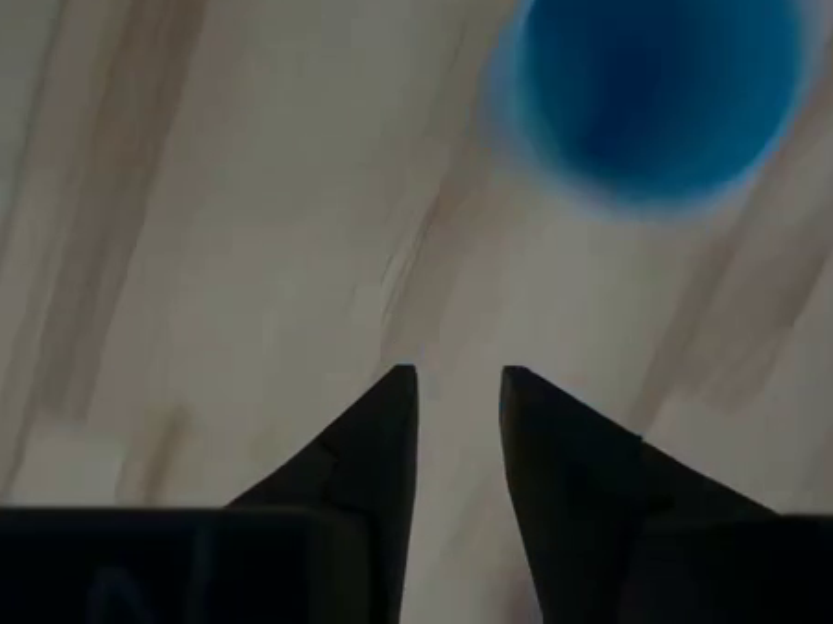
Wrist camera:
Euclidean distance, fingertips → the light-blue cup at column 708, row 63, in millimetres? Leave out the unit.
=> 148
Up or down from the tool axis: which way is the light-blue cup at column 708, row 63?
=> up
